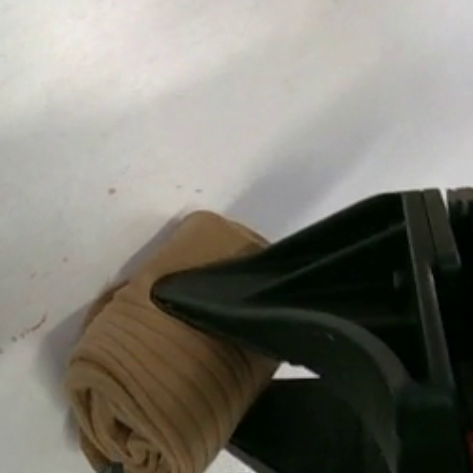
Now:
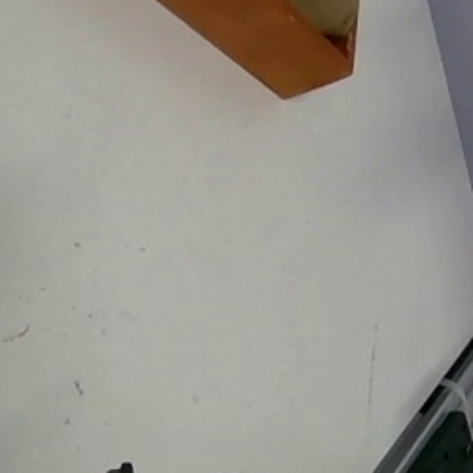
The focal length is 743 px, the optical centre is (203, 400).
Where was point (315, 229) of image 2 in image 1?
[405, 145]
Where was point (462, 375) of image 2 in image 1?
out of view
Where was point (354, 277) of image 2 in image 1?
hidden
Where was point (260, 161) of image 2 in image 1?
[347, 55]
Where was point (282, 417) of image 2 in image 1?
hidden
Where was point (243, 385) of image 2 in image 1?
hidden
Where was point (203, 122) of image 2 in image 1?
[280, 0]
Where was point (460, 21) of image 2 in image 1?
out of view
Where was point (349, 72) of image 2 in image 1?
out of view
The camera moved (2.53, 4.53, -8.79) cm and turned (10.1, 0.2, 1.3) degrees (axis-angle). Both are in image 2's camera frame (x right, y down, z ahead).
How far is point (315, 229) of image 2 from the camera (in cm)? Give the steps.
Match in image 1: (405, 145)
Lens distortion: small
Without the rotation = (405, 145) rotated by (-10.1, -0.2, -1.3) degrees = (389, 280)
Disparity in x = 389 − 315 = 74 px
Pixels from centre = 389 − 203 = 186 px
Depth = (focal length × move right − pixels from centre × move ahead) / disparity = (743 × 2.53 − 186 × (-8.79)) / 74 = (1879.79 − (-1634.94)) / 74 = 3514.73 / 74 = 47.5 cm
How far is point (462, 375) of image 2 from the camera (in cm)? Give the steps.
Match in image 1: out of view, so can't triangulate
Estimated depth ≈ 62.3 cm
